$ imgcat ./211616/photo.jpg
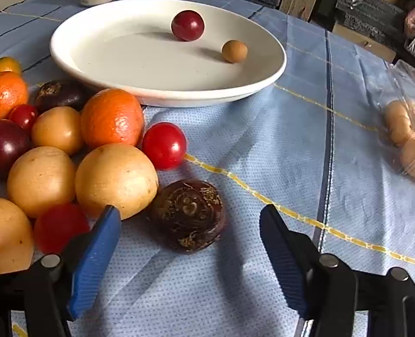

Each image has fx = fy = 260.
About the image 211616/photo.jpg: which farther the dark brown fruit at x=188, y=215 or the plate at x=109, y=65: the plate
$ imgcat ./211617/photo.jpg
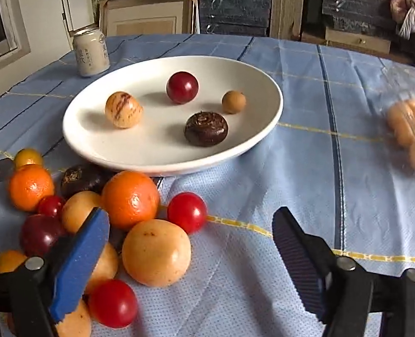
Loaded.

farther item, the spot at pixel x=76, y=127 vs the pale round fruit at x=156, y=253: the spot at pixel x=76, y=127
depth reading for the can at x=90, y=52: 42 cm
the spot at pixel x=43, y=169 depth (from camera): 21 cm
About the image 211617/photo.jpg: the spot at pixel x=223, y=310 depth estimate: 15 cm
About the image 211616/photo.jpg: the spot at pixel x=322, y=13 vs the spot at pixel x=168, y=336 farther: the spot at pixel x=322, y=13
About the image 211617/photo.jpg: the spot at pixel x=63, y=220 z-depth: 18 cm
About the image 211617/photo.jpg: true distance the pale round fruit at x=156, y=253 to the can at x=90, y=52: 42 cm
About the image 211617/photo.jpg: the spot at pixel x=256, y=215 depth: 20 cm
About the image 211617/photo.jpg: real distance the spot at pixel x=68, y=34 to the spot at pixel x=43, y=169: 149 cm
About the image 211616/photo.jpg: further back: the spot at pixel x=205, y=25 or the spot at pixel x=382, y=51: the spot at pixel x=382, y=51
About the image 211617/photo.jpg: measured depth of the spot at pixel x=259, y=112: 29 cm
